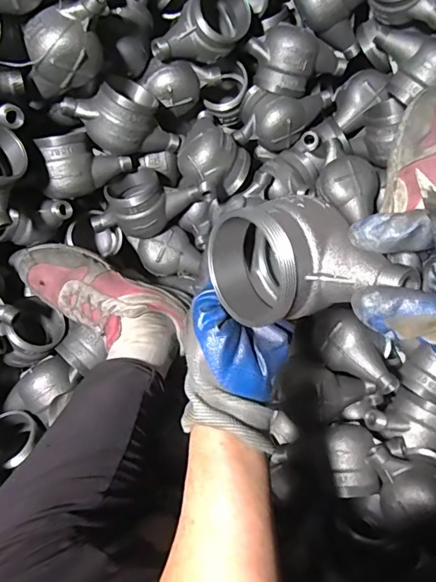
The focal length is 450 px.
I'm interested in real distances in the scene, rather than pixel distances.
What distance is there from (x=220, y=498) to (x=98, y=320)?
30.7 cm

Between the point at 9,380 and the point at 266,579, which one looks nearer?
the point at 266,579

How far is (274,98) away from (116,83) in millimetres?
218

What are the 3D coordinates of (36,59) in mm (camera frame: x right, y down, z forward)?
(-199, -255, 500)

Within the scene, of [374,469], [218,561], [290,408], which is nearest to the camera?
[218,561]

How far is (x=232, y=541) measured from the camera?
0.287m

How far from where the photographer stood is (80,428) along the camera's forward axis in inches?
15.67

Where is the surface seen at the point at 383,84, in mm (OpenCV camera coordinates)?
(241, -300, 661)

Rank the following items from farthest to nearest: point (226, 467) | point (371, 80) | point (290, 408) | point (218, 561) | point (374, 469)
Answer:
point (371, 80) → point (290, 408) → point (374, 469) → point (226, 467) → point (218, 561)

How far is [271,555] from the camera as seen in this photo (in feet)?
0.962

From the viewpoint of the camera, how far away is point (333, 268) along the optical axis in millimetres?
278

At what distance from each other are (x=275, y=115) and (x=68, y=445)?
505mm

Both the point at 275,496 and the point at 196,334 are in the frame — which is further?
the point at 275,496

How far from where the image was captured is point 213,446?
1.047 feet

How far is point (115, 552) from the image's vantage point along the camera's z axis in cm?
31.5

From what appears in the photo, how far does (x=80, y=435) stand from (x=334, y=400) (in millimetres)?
317

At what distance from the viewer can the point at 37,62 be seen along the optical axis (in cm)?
50.2

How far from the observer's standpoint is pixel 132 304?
54.1 cm

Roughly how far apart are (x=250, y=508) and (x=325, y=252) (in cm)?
17.4

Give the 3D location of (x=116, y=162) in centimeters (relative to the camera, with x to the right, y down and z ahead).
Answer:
(-14.0, -17.6, 62.2)

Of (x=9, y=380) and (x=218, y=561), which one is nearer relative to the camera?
(x=218, y=561)

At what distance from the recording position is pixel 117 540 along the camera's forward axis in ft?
1.060

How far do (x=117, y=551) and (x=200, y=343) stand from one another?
0.155 meters
